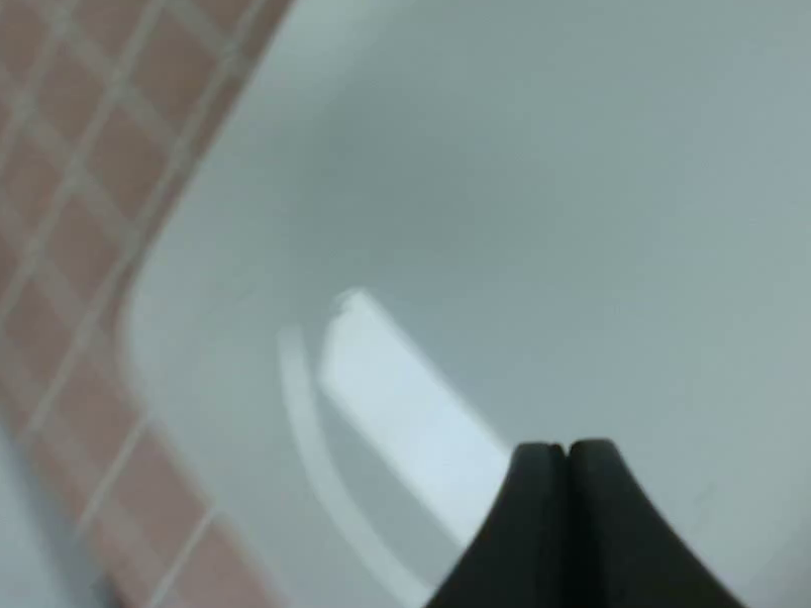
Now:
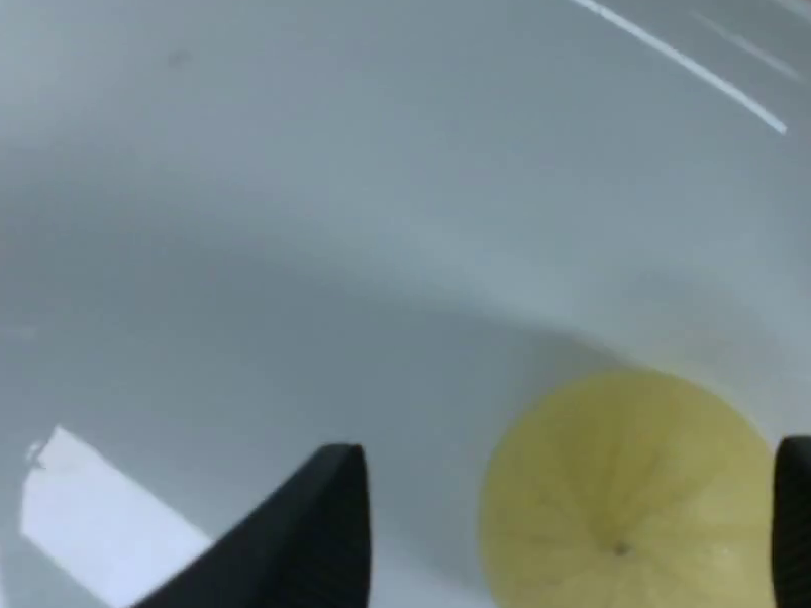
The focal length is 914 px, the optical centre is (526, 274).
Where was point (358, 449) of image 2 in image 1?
on the gripper
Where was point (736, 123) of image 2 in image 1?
out of view
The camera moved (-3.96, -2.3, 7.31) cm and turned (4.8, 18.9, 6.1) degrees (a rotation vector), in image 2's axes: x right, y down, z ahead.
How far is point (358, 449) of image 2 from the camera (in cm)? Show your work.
In image 1: it moves with the camera, so can't triangulate
Depth by eye ≈ 11.8 cm
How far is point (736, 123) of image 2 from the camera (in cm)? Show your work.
In image 1: out of view, so can't triangulate
Depth by eye ≈ 16.8 cm
